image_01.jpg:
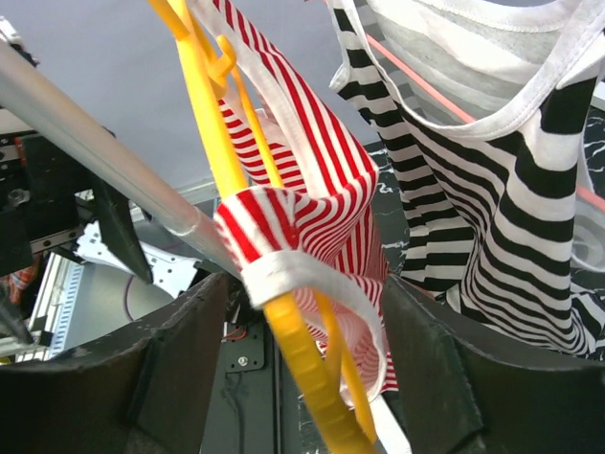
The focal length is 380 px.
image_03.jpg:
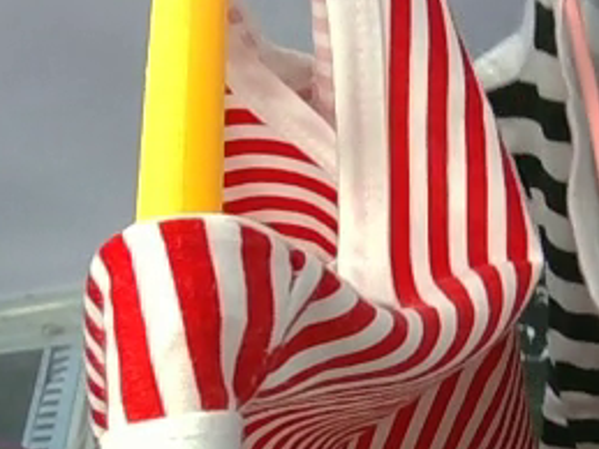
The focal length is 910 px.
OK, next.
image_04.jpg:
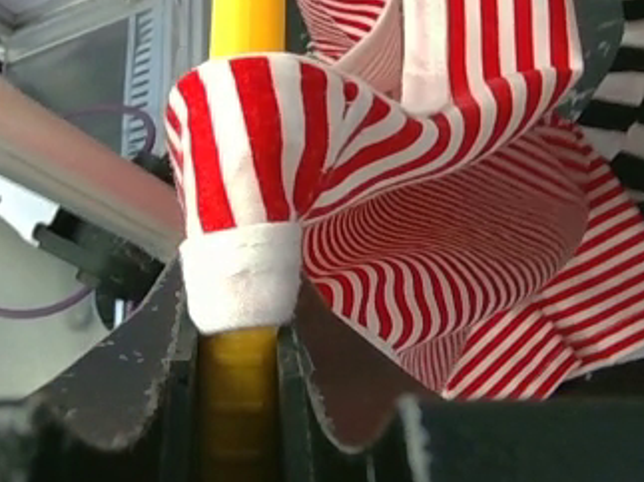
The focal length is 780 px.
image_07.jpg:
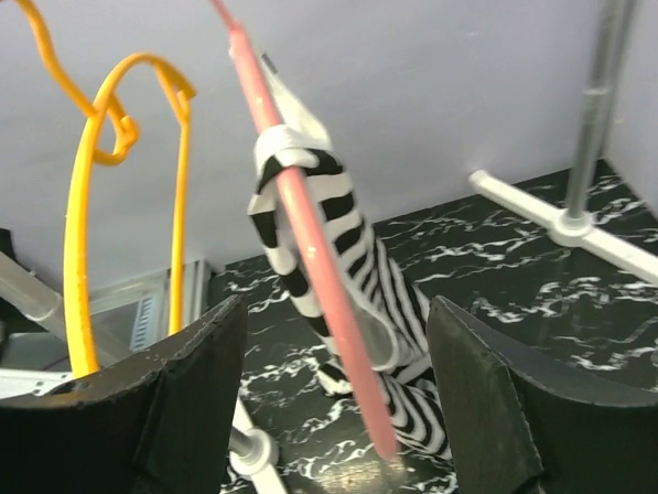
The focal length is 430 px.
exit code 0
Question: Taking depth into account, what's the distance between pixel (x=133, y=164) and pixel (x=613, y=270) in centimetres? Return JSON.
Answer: {"value_cm": 72.4}

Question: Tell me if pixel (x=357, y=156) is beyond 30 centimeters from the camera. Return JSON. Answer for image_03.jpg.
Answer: {"value": false}

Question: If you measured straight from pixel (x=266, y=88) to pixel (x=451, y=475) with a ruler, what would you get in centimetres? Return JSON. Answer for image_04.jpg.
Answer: {"value_cm": 7.8}

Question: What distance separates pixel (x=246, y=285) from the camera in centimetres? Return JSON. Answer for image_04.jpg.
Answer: {"value_cm": 10.1}

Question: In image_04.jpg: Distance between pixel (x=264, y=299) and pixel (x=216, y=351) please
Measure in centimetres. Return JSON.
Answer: {"value_cm": 0.9}

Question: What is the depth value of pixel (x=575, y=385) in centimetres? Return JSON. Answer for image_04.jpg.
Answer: {"value_cm": 44.5}

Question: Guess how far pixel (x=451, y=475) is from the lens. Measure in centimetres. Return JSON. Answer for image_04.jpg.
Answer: {"value_cm": 3.3}

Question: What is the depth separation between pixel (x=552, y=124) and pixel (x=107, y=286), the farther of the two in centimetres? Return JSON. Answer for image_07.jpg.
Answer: {"value_cm": 16.7}

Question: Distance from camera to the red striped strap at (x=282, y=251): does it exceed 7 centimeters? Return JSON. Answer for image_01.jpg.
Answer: {"value": true}

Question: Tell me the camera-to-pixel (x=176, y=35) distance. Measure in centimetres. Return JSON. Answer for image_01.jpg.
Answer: {"value_cm": 16.2}

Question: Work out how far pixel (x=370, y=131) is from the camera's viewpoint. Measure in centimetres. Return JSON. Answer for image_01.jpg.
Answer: {"value_cm": 69.3}

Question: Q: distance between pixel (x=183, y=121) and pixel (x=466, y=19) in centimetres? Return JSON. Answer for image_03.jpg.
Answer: {"value_cm": 47.0}

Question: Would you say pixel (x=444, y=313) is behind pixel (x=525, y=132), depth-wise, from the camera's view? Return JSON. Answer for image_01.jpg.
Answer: {"value": false}

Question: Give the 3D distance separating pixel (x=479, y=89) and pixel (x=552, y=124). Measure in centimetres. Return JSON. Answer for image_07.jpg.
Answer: {"value_cm": 15.6}

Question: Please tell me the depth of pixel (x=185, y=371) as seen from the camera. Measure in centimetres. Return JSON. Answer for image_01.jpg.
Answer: {"value_cm": 10.0}

